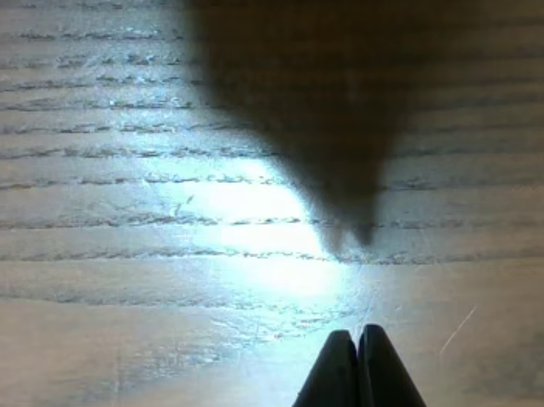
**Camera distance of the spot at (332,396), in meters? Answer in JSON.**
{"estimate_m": 0.07}

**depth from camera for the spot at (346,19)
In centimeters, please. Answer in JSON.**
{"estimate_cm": 8}

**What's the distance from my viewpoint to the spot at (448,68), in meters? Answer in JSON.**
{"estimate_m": 0.08}

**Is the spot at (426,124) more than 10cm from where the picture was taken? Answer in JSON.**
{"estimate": false}

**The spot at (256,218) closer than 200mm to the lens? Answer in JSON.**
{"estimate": true}

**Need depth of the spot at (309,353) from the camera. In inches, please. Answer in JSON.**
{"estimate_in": 5}

